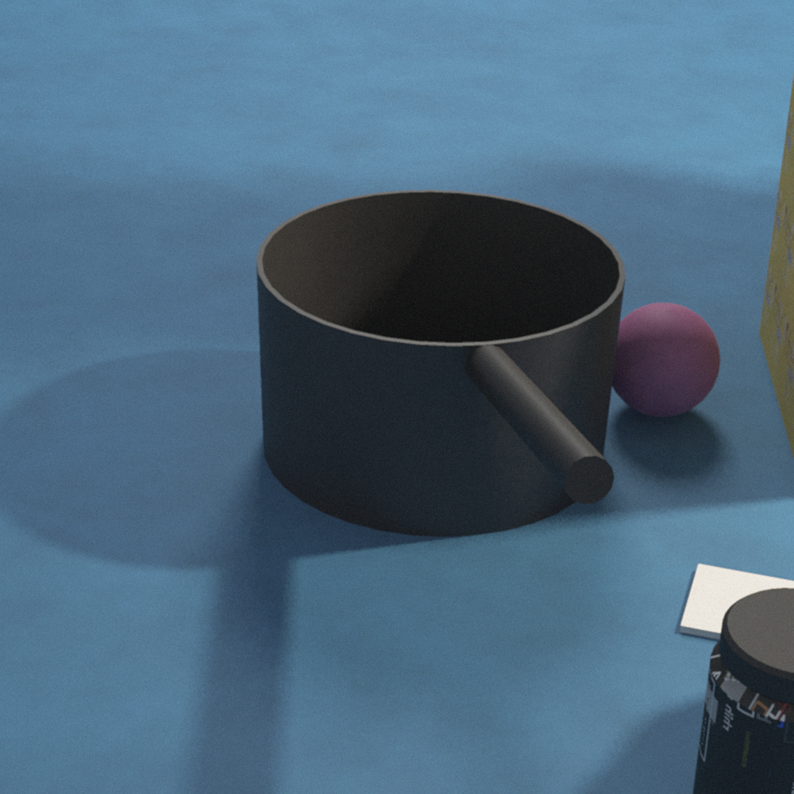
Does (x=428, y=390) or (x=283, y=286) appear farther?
(x=283, y=286)

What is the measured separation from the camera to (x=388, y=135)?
5.004ft

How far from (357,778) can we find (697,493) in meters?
0.307

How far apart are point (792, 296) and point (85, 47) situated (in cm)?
80.1

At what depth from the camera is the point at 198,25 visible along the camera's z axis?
175.5 centimetres

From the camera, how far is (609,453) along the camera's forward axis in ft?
3.598

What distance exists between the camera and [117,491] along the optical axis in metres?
1.046

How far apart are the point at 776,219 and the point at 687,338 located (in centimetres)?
13.5

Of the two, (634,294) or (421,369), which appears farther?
(634,294)

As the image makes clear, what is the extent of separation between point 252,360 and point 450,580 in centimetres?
26.2

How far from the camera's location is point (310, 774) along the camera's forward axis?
0.845 metres

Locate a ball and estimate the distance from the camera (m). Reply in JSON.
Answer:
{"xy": [664, 360], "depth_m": 1.095}

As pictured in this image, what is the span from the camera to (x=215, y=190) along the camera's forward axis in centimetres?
141.8

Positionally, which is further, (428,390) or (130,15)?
(130,15)

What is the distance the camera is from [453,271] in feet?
3.781

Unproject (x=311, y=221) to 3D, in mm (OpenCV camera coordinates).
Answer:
(-49, -101, 1103)

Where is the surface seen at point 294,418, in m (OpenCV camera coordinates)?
(-0.055, 0.011, 1.022)

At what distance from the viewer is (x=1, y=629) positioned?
0.933 metres
